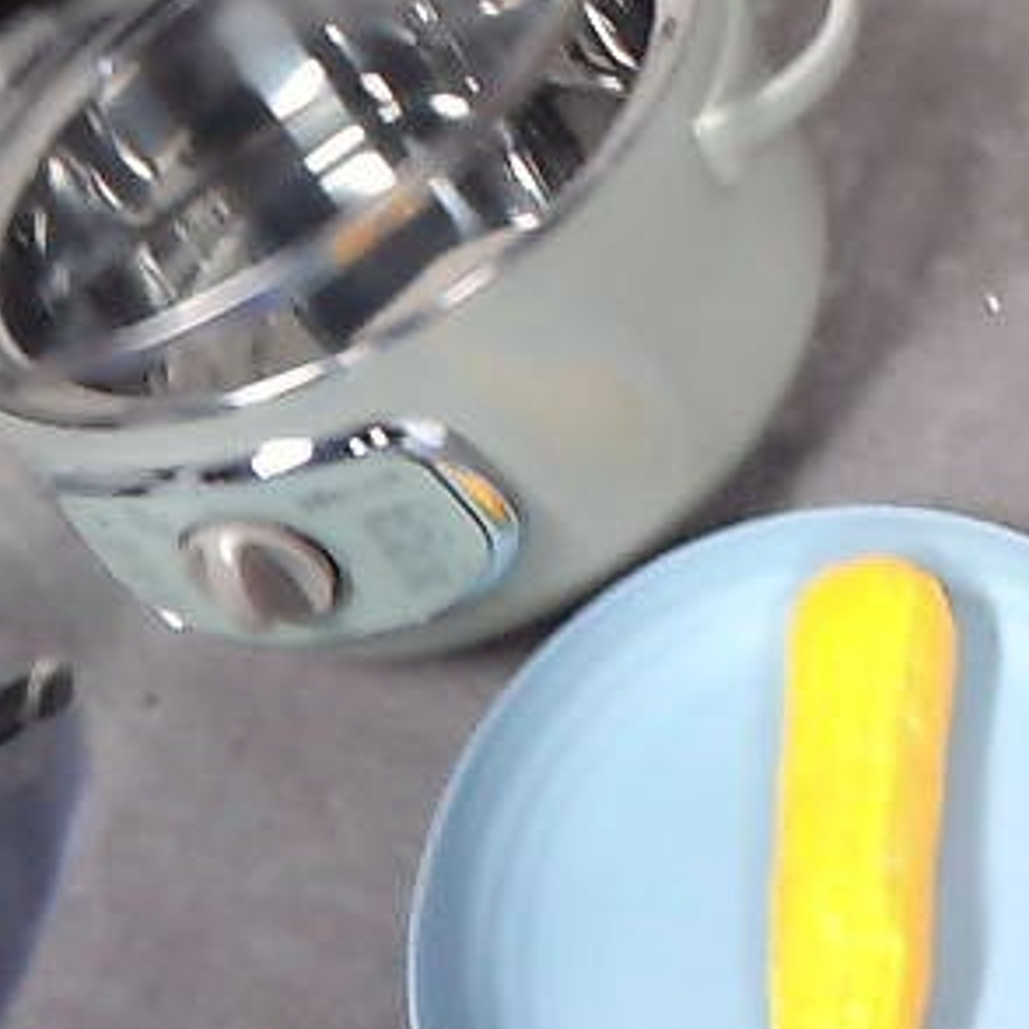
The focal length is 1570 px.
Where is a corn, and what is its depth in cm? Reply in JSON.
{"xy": [866, 827], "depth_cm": 34.5}
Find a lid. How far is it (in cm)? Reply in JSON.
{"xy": [232, 57], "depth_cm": 50.7}
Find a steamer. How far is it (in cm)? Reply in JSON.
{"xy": [544, 379], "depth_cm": 38.1}
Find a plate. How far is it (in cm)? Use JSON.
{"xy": [544, 967], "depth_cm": 38.6}
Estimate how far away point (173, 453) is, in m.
0.379
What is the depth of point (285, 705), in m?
0.475
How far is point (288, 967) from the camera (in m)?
0.419
